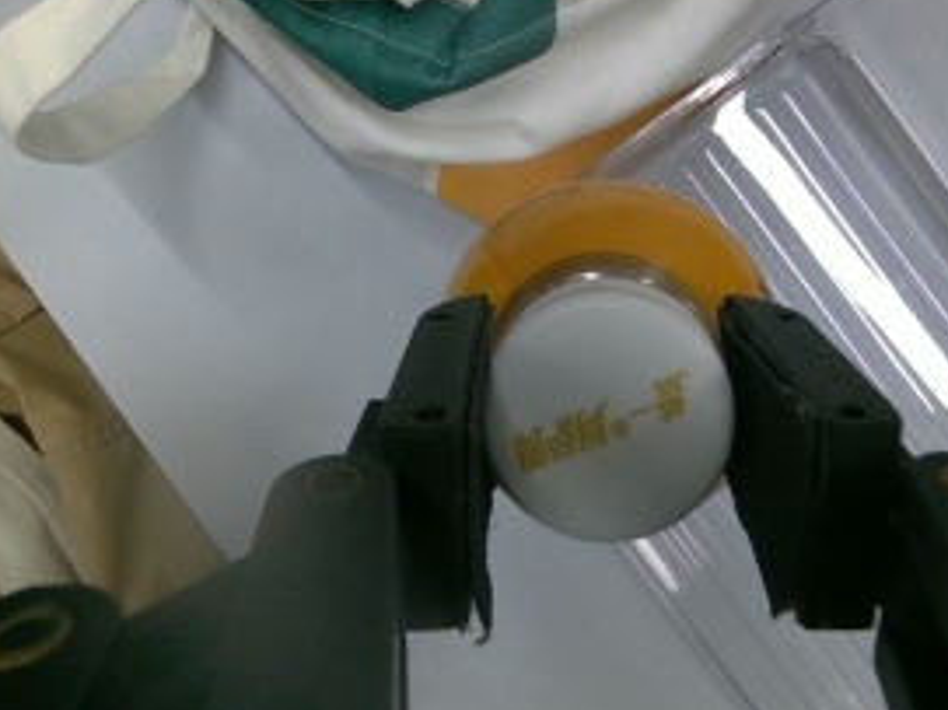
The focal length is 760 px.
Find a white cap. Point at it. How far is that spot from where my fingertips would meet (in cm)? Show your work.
Where the fingertips would meet: pixel (597, 368), depth ≈ 11.2 cm
White cap: pixel (606, 389), depth ≈ 8.7 cm
Forward = object depth − fingertip depth = 8.7 − 11.2 = -2.5 cm
Right of the fingertips ≈ -0.1 cm
Down from the fingertips ≈ 0.1 cm
Straight-line distance = √(forward² + right² + down²) = √((-2.5)² + (-0.1)² + 0.1²) = 2.5 cm
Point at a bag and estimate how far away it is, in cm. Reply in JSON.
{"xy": [453, 50], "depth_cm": 19.5}
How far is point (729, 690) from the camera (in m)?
0.290
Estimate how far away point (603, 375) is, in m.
0.087
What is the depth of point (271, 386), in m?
0.298
